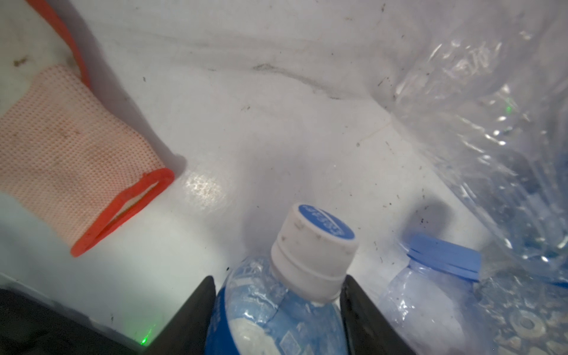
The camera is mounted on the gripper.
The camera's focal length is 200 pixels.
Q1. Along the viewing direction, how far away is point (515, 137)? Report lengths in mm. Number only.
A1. 117

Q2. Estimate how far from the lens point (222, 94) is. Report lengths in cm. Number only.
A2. 10.5

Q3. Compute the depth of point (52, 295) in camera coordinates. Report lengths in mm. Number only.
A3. 130

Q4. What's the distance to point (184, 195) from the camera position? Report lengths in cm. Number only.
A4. 11.9

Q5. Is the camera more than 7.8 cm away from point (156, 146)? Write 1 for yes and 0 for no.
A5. 1

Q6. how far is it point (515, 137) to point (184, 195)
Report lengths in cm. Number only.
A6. 19.8

